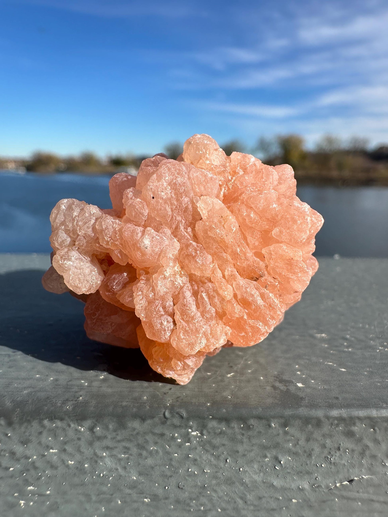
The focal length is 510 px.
gripper opening for the pink mineral specimen ... 6.3 centimeters.
